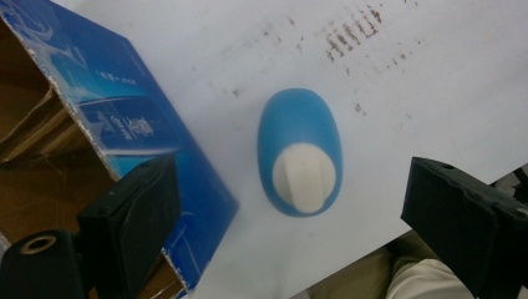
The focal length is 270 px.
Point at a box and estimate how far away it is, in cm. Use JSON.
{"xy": [103, 94], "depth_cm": 20.5}
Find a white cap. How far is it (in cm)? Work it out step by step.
Position in the image: (303, 167)
Opposite edges: (278, 158), (329, 193)
Span in the image = √((329 - 278)² + (193 - 158)²) = 62 px
Actual span ≈ 3.2 cm
Depth = focal length · actual span / span in the image = 270 · 3.2 / 62 = 13.9 cm
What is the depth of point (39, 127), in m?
0.20
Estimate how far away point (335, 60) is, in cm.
31.1
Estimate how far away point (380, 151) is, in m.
0.32
